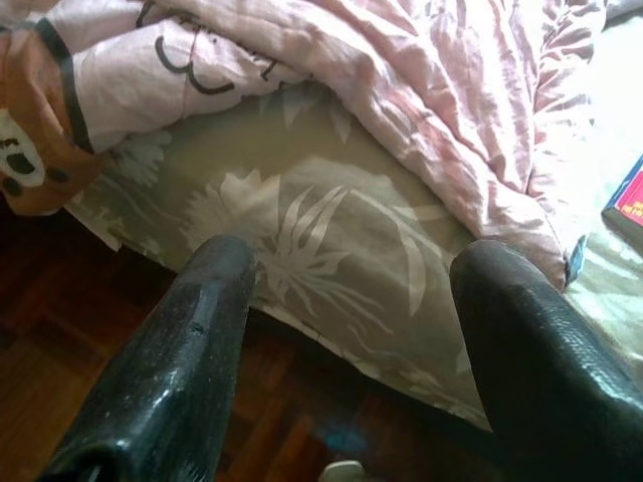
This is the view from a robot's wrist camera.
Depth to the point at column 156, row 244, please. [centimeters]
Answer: 42.2 cm or so.
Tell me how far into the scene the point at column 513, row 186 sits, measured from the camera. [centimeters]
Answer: About 28.3 cm.
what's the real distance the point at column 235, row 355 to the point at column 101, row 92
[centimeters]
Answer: Straight line: 25.1 cm.
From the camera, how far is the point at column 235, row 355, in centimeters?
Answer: Maybe 7.7 cm.
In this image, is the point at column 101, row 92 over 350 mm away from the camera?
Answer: no
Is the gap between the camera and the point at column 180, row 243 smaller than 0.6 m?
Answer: yes
